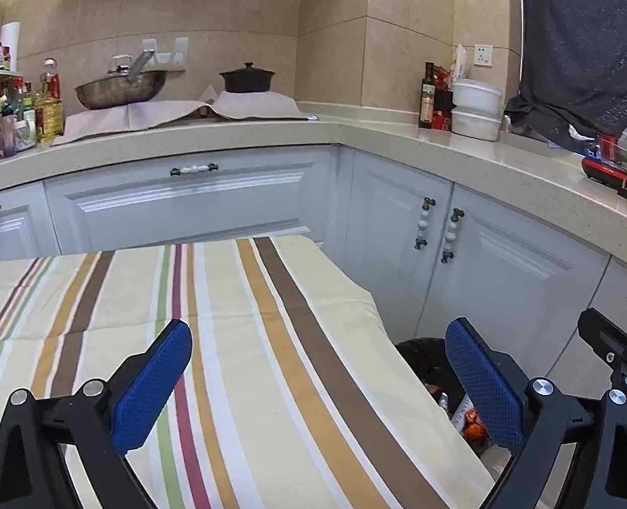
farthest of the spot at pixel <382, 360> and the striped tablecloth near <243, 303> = The striped tablecloth near <243, 303>
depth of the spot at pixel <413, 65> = 92.6 cm
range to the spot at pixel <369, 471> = 19.9 cm
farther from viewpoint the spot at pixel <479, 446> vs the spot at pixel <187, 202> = The spot at pixel <187, 202>
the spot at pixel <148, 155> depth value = 61.0 cm
